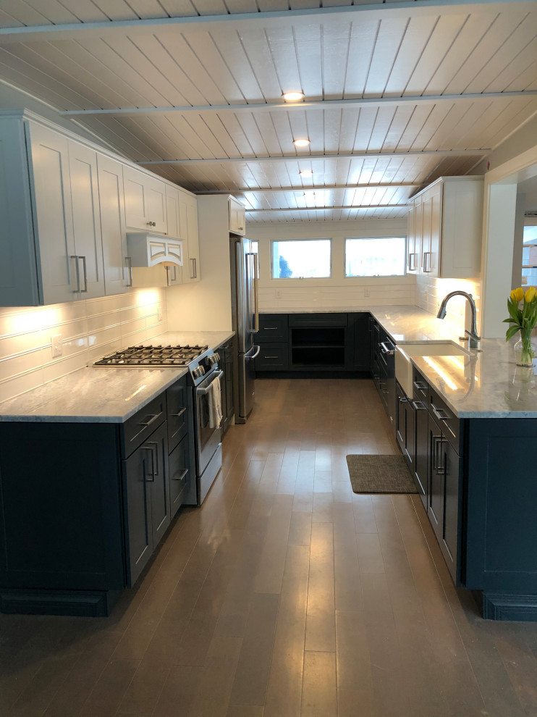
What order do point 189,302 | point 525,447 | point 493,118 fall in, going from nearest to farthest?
point 525,447 < point 493,118 < point 189,302

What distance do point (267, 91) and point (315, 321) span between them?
453cm

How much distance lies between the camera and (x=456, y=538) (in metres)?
2.38

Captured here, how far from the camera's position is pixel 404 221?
25.4 feet

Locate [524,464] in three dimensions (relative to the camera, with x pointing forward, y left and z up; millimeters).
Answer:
(2275, -1050, -435)

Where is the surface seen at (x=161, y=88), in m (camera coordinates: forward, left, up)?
(2.99, 0.58, 1.45)

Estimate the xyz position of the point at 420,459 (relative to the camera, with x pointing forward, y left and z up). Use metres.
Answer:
(3.43, -0.94, -0.62)

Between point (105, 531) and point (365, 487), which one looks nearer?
point (105, 531)

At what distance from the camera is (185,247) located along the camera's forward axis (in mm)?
4781

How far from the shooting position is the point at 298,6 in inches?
86.6

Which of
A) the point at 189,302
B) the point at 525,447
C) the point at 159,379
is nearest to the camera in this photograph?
the point at 525,447

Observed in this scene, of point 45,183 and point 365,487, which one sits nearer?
point 45,183

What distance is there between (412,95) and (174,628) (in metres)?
3.03

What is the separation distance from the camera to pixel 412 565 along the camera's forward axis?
2.80m

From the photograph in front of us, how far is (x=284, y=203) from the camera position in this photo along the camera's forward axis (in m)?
6.32

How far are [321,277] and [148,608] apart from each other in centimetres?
616

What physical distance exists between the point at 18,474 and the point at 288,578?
134 centimetres

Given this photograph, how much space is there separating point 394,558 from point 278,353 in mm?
4817

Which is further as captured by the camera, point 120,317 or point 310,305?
point 310,305

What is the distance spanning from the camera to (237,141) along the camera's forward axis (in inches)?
157

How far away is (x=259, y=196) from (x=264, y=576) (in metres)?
4.24

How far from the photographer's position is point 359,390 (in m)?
6.82

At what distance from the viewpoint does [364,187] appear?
5.66m
